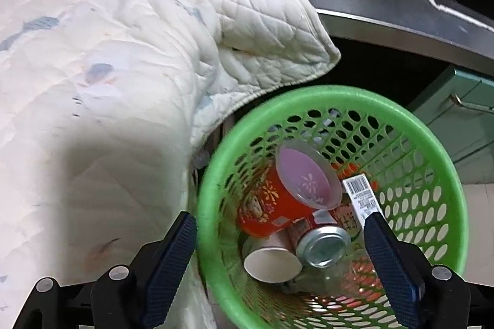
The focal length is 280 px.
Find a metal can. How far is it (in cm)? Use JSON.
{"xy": [319, 242], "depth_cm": 29.5}
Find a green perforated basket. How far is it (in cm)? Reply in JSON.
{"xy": [360, 129], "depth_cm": 32.2}
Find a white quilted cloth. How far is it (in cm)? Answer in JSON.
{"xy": [71, 82], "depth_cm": 15.8}
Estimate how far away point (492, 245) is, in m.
0.973
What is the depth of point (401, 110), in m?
0.282
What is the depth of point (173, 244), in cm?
9.1
